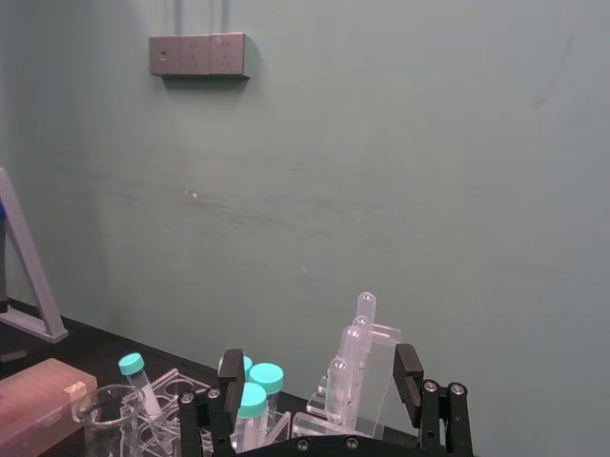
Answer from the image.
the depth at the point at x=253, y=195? 89.8 centimetres
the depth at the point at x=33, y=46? 106.5 centimetres
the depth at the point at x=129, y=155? 101.4 centimetres
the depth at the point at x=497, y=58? 66.3 centimetres
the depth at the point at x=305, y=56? 79.1 centimetres
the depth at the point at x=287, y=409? 49.6 centimetres
